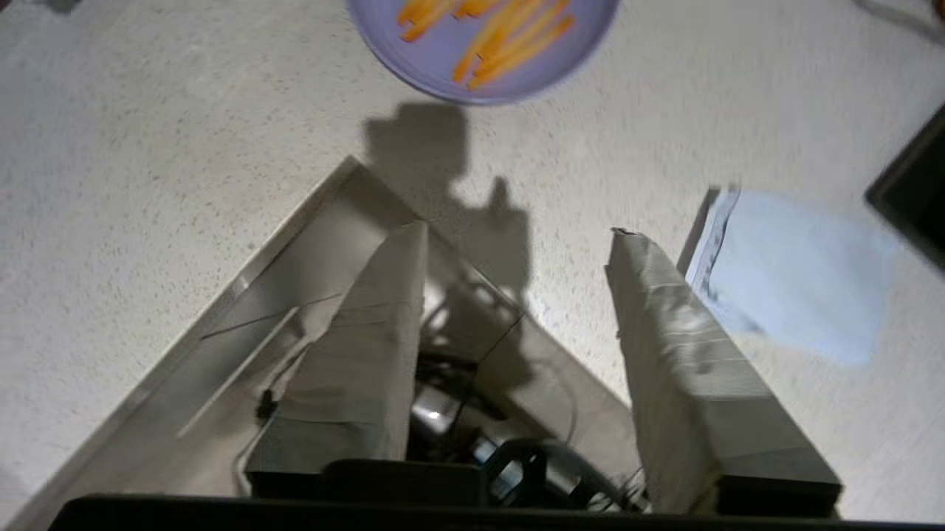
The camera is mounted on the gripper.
> Tell me if the pale blue sheet is wider than 6 centimetres. Reply YES or NO.
YES.
> Checking: how far is the plate from the pale blue sheet?
31.7 centimetres.
> Estimate the camera's range to the pale blue sheet.
36.9 centimetres.
